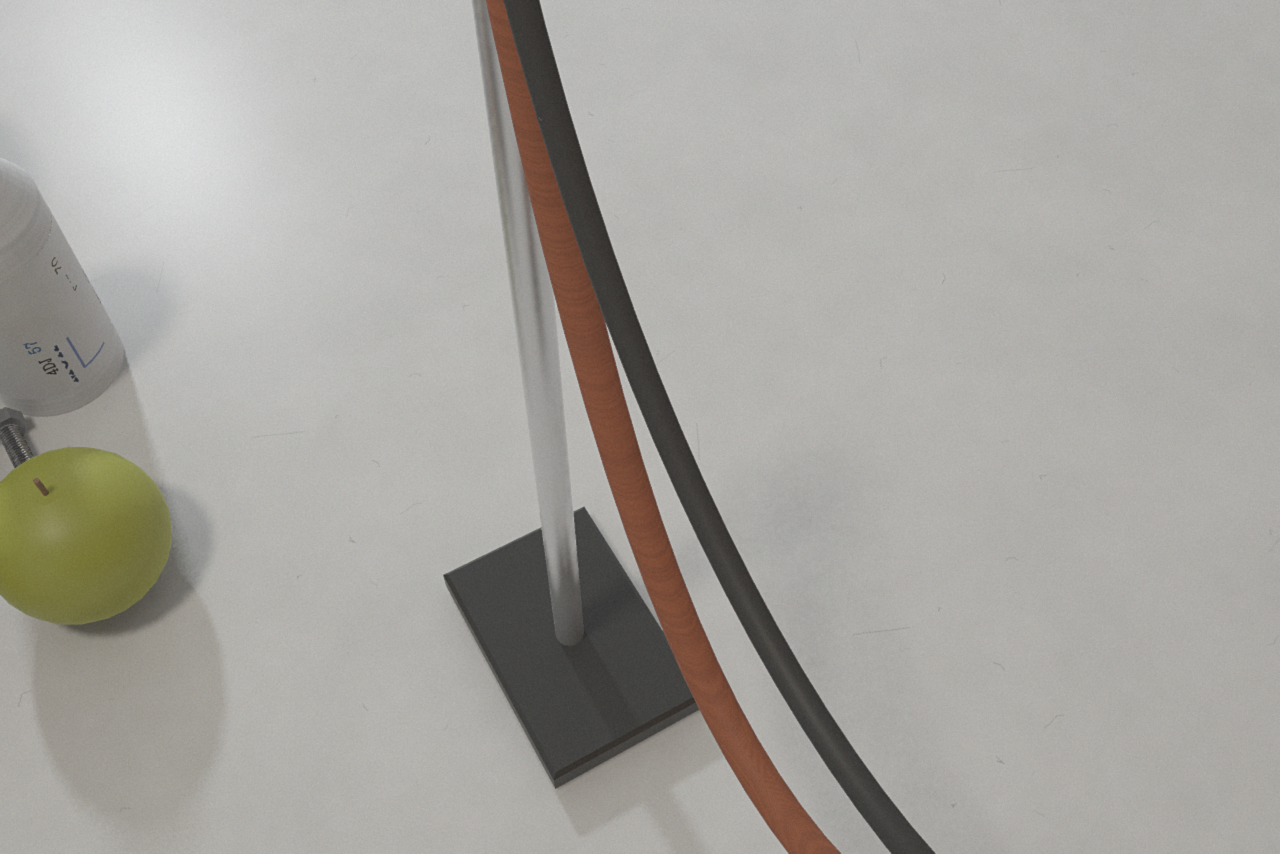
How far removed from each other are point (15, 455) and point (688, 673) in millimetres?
393

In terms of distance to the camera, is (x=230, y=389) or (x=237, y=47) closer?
(x=230, y=389)

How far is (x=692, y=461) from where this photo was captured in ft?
0.991

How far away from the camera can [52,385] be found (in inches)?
24.13

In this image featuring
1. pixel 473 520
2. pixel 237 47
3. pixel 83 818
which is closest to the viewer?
pixel 83 818

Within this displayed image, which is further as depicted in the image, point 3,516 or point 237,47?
point 237,47

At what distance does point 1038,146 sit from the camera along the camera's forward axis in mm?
734

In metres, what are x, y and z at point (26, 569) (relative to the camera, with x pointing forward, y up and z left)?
(0.517, -0.058, 0.248)

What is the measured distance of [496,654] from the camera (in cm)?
54.4

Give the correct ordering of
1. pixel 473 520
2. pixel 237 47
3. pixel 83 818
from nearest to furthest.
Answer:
pixel 83 818 → pixel 473 520 → pixel 237 47

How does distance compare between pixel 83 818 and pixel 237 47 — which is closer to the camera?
pixel 83 818

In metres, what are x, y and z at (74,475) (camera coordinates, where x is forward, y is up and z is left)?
(0.530, -0.020, 0.234)

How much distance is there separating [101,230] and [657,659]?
397 mm

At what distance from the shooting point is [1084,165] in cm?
72.6

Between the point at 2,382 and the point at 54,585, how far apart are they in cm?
13.9

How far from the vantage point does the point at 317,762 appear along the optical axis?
53.3 centimetres

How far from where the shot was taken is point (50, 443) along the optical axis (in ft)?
2.040

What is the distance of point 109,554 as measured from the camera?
0.525m

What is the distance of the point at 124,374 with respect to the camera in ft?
2.116

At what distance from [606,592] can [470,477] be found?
0.096 meters

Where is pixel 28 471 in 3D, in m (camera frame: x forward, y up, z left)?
(0.533, -0.019, 0.255)

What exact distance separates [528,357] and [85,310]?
326mm

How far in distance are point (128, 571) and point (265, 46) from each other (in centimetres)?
38.5
